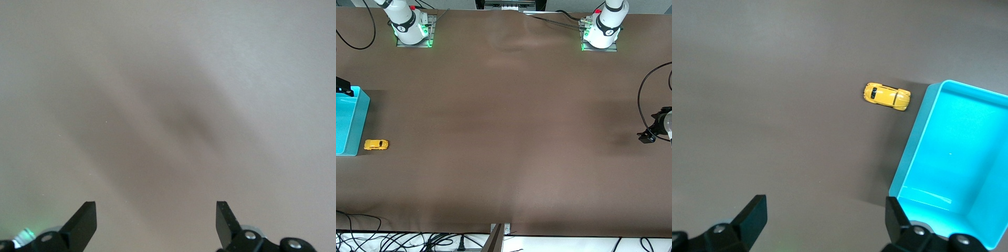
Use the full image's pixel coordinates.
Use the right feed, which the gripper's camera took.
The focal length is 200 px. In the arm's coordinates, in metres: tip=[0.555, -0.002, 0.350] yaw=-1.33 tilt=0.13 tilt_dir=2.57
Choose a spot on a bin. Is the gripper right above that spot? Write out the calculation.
Bin: at (909, 145)
Going straight down, the gripper lands at: (849, 121)
Error right in the image ≈ 0.140 m
Error up in the image ≈ -0.047 m
Image right, in the arm's axes = (cos(yaw), sin(yaw)) = (cos(-1.33), sin(-1.33)) = (0.238, -0.971)
Image up, in the arm's axes = (-sin(yaw), cos(yaw)) = (0.971, 0.238)
Move = error right × image right + error up × image up = 0.140 × (0.238, -0.971) + (-0.047) × (0.971, 0.238) = (-0.012, -0.147) m
New position = tip + move = (0.555, -0.002) + (-0.012, -0.147) = (0.543, -0.149) m
Length of the move = √((-0.012)² + (-0.147)²) = 0.147 m
Lined up (within 0.02 m)? 0.147 ≥ 0.02, so no
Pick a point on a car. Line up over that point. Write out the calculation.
Car: at (887, 97)
Going straight down, the gripper lands at: (849, 121)
Error right in the image ≈ 0.087 m
Error up in the image ≈ 0.061 m
Image right, in the arm's axes = (cos(yaw), sin(yaw)) = (cos(-1.33), sin(-1.33)) = (0.238, -0.971)
Image up, in the arm's axes = (-sin(yaw), cos(yaw)) = (0.971, 0.238)
Move = error right × image right + error up × image up = 0.087 × (0.238, -0.971) + 0.061 × (0.971, 0.238) = (0.080, -0.070) m
New position = tip + move = (0.555, -0.002) + (0.080, -0.070) = (0.635, -0.072) m
Length of the move = √(0.080² + (-0.070)²) = 0.106 m
Lined up already (within 0.02 m)? 0.106 ≥ 0.02, so no
